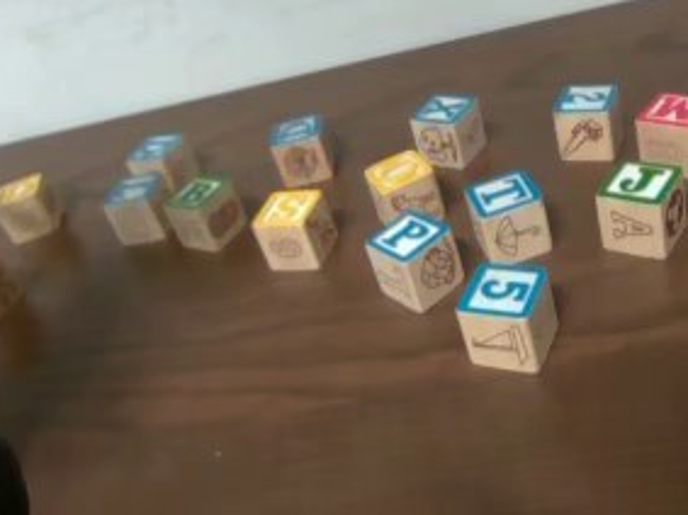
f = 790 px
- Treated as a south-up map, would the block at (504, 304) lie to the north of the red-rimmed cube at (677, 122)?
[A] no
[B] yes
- [B]
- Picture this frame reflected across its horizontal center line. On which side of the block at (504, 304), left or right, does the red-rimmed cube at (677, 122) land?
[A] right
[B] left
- [A]
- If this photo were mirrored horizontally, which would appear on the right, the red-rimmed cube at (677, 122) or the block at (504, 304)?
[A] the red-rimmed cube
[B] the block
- [B]
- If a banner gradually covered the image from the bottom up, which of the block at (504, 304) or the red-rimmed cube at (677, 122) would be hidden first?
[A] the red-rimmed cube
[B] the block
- [B]
